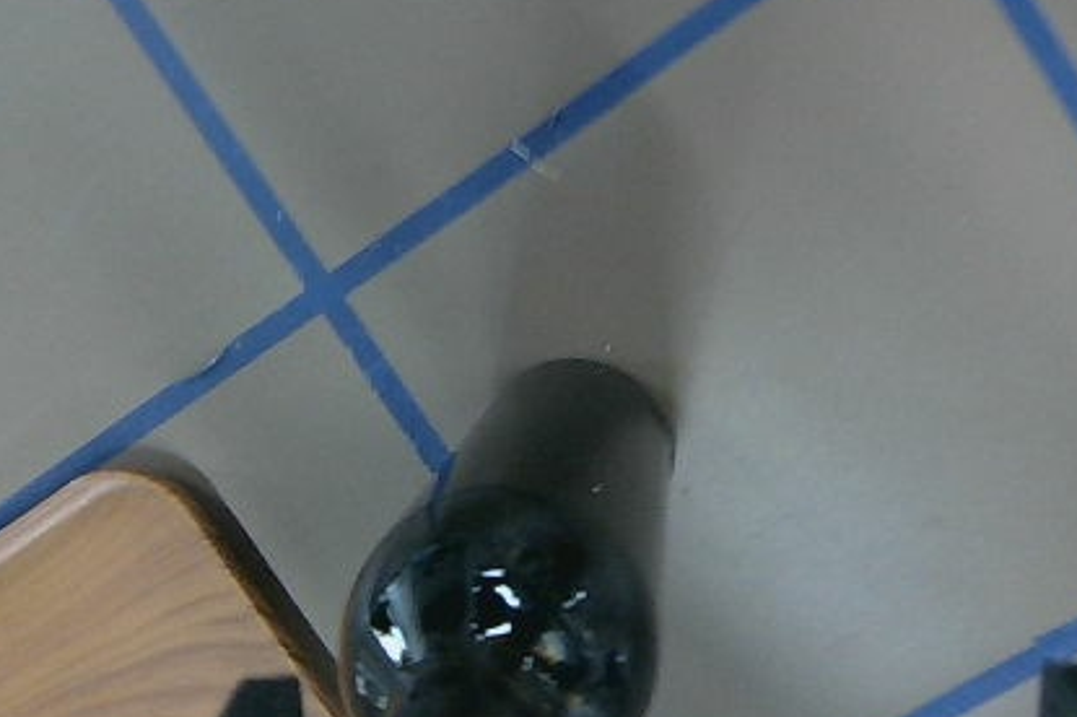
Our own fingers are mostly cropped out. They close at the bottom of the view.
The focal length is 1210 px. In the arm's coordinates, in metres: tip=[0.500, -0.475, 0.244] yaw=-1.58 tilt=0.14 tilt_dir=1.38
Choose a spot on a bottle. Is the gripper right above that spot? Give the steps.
Bottle: pixel (496, 666)
Going straight down, the gripper lands at: (713, 356)
Gap right in the picture ≈ -0.039 m
Gap up in the picture ≈ -0.031 m
Picture right, in the arm's axes = (cos(yaw), sin(yaw)) = (cos(-1.58), sin(-1.58)) = (-0.009, -1.000)
Picture up, in the arm's axes = (-sin(yaw), cos(yaw)) = (1.000, -0.009)
Move = gap right · picture right + gap up · picture up = -0.039 · (-0.009, -1.000) + (-0.031) · (1.000, -0.009) = (-0.031, 0.039) m
New position = tip + move = (0.500, -0.475) + (-0.031, 0.039) = (0.469, -0.436) m
Distance to move = √((-0.031)² + 0.039²) = 0.050 m
Lined up (within 0.02 m)? 0.050 ≥ 0.02, so no
